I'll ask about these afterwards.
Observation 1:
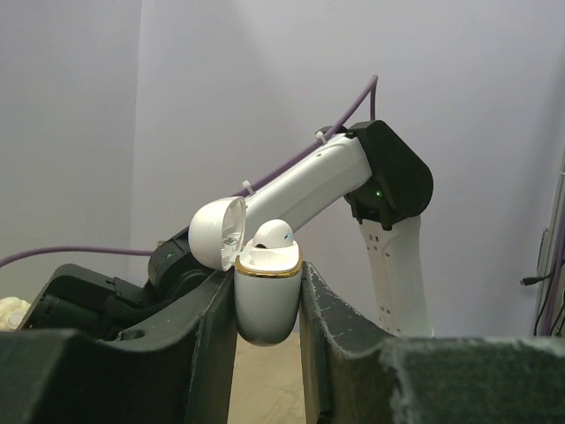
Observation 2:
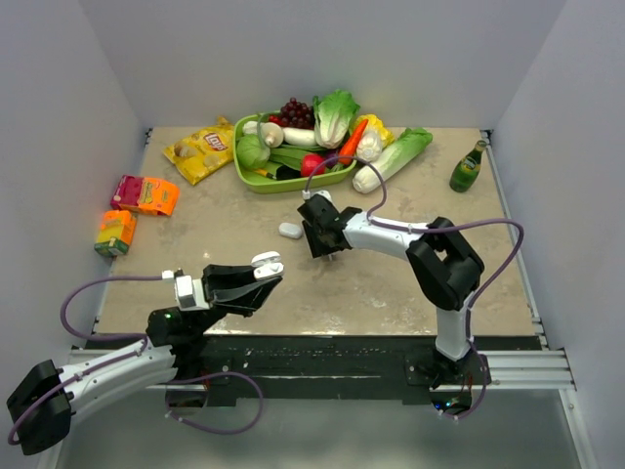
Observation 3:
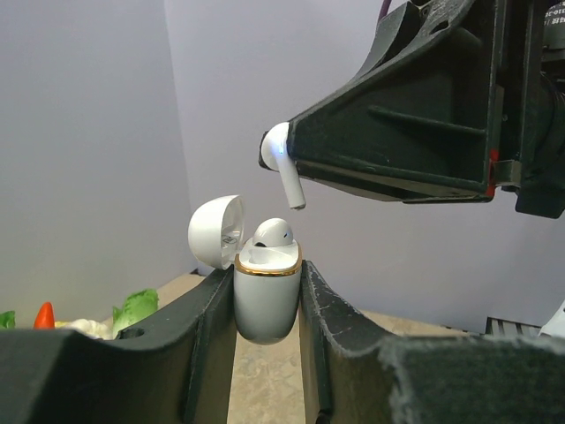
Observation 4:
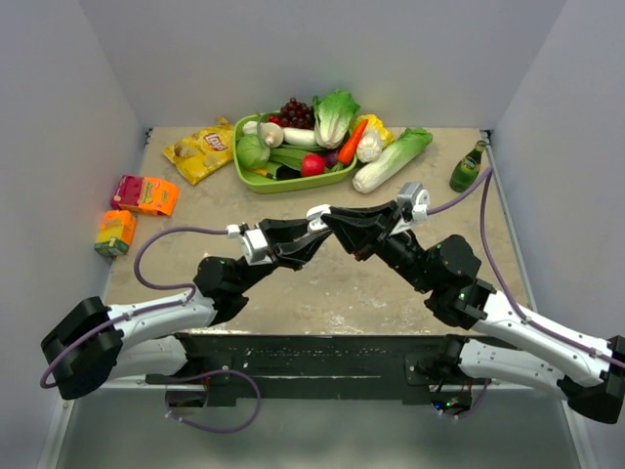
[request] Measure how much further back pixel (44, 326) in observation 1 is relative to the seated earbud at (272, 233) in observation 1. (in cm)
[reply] Just about 11.3 centimeters.
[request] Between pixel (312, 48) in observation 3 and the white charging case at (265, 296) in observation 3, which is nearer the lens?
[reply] The closer one is the white charging case at (265, 296) in observation 3.
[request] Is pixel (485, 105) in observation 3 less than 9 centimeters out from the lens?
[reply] no
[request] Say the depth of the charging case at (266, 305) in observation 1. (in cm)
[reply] It's about 10.9 centimeters away.
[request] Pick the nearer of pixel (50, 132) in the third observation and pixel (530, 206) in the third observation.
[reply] That's pixel (530, 206) in the third observation.
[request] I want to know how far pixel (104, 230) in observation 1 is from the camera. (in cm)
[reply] Around 90.2 centimeters.
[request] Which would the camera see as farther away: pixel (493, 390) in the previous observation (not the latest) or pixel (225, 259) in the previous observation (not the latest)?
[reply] Pixel (225, 259) in the previous observation (not the latest) is further.
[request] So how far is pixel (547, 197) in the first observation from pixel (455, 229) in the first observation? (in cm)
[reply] Somewhere around 17.9 centimeters.
